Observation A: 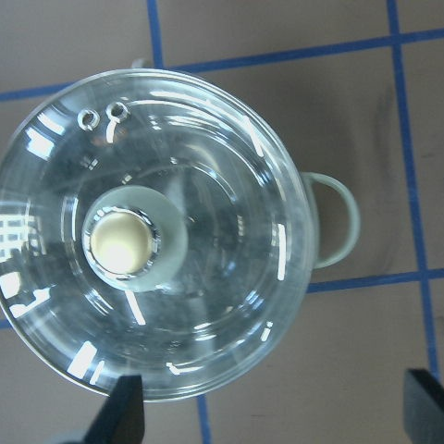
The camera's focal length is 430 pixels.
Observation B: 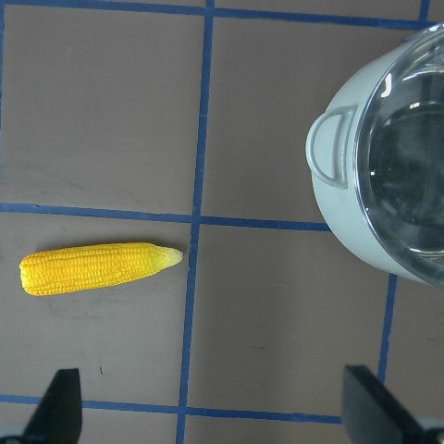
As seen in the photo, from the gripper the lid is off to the right.
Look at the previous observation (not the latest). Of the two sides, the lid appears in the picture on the left.
